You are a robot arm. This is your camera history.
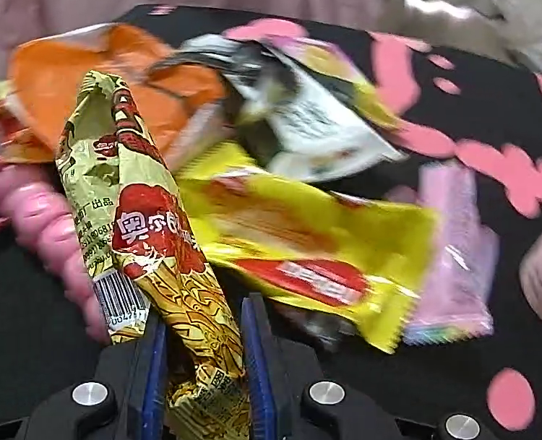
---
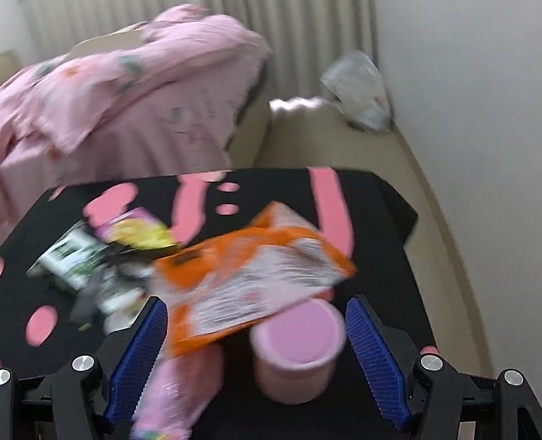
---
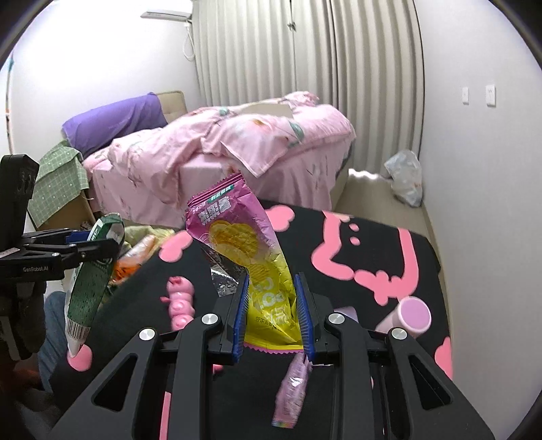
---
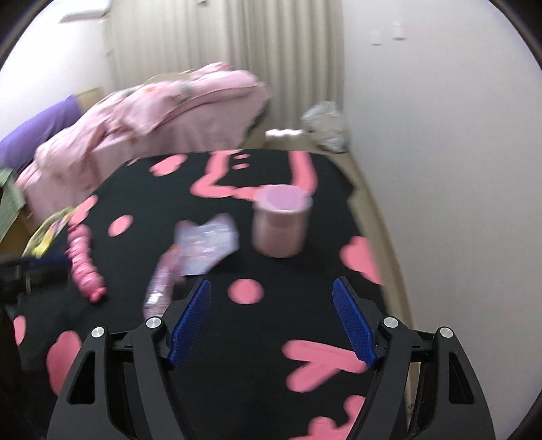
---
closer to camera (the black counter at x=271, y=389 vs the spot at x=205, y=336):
The black counter at x=271, y=389.
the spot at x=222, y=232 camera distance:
23.8 cm.
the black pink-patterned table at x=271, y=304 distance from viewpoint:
19.0 cm.
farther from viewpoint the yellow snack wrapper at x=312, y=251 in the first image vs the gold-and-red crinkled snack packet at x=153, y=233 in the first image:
The yellow snack wrapper.
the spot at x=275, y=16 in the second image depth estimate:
172.9 cm.
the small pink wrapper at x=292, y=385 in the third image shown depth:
16.4 cm.
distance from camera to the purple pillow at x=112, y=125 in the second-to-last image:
138.6 cm.
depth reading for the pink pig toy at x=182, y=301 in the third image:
24.5 cm.
